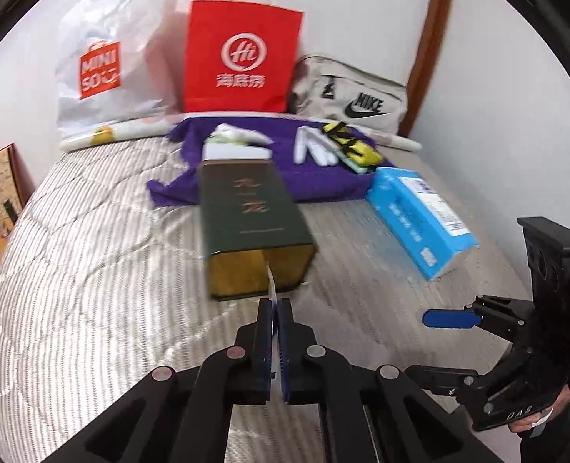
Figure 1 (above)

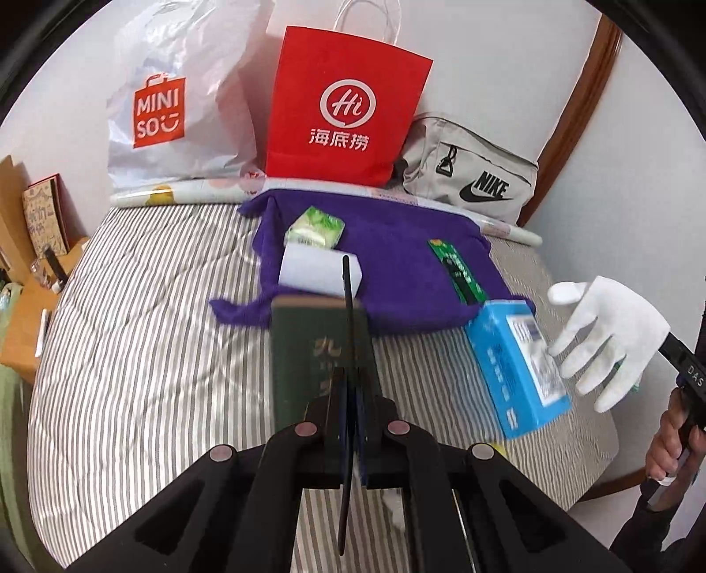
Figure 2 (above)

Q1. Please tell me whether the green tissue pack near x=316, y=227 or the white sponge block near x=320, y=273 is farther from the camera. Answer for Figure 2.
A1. the green tissue pack

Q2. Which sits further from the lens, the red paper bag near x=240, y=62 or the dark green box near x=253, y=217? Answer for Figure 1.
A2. the red paper bag

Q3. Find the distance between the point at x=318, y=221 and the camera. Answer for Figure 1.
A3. approx. 11.0 inches

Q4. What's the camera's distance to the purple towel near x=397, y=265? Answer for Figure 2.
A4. approx. 14.1 inches

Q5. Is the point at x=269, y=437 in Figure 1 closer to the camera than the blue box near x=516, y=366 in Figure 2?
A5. yes

